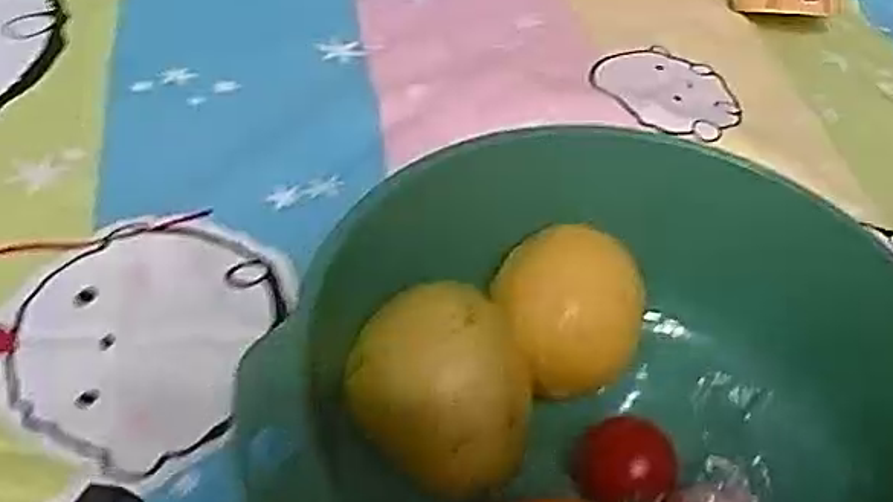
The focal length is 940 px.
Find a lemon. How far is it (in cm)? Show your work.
Pixel: (568, 307)
Endpoints: (541, 232), (610, 385)
Apparent size = sqrt((610 - 541)**2 + (385 - 232)**2) = 168 px
True size ~ 5.6 cm
Distance = focal length * true size / apparent size = 940 * 5.6 / 168 = 31.3 cm
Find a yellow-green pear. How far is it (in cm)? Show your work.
Pixel: (438, 386)
Endpoints: (373, 315), (521, 463)
Apparent size = sqrt((521 - 373)**2 + (463 - 315)**2) = 209 px
True size ~ 6.1 cm
Distance = focal length * true size / apparent size = 940 * 6.1 / 209 = 27.4 cm
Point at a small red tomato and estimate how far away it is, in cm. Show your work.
Pixel: (626, 463)
Endpoints: (578, 443), (675, 486)
Apparent size = sqrt((675 - 578)**2 + (486 - 443)**2) = 106 px
True size ~ 3.3 cm
Distance = focal length * true size / apparent size = 940 * 3.3 / 106 = 29.3 cm
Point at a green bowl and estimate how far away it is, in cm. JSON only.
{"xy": [802, 299], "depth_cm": 32.6}
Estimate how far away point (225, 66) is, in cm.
40.2
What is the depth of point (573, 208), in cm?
31.9
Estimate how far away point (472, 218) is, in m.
0.300
